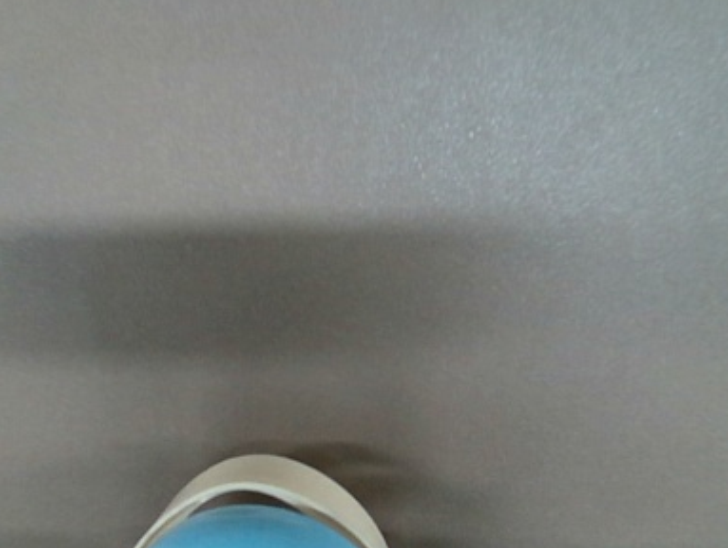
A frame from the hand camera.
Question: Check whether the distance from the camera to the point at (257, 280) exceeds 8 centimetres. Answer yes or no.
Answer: Yes.

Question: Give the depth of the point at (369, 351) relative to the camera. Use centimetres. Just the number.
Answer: 16.3

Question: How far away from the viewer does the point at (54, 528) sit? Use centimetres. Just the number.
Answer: 17.0

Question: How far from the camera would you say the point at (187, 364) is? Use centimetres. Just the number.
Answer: 16.5

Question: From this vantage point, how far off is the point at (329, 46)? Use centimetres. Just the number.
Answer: 15.7

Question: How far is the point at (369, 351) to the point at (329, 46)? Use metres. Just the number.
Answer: 0.065

